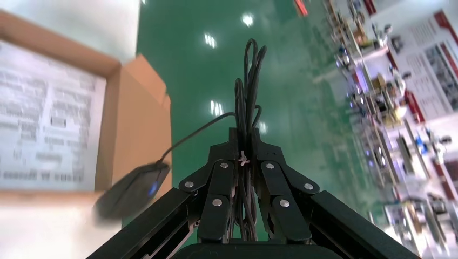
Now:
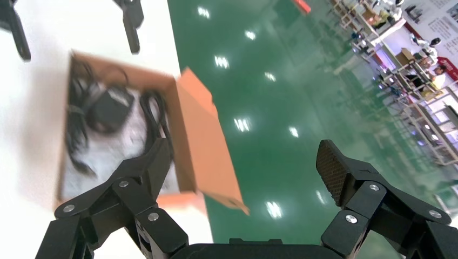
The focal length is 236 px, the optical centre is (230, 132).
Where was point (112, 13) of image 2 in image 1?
out of view
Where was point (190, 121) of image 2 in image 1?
[129, 110]
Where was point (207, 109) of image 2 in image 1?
[157, 99]
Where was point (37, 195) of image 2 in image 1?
out of view
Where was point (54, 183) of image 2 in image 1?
out of view
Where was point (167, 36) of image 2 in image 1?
[131, 7]
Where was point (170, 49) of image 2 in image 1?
[131, 22]
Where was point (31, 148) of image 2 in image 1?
out of view
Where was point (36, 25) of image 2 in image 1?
out of view
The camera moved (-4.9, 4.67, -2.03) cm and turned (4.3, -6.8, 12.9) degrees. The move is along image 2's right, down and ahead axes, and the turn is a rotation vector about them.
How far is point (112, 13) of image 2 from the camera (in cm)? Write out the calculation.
In image 1: out of view, so can't triangulate
Estimated depth ≈ 50.0 cm
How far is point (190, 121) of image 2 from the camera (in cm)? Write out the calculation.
In image 1: (129, 110)
Lens distortion: small
Without the rotation = (129, 110) rotated by (-4.3, 6.8, -12.9) degrees = (160, 147)
Parallax in x = 160 - 190 = -30 px
Pixels from centre = 160 - 230 = -70 px
Depth = (focal length · move right - pixels from centre · move ahead) / parallax = (236 · (-4.9) - (-70) · (-2.03)) / (-30) = (-1156.4 - 142.1) / (-30) = -1298.5 / (-30) = 43.3 cm
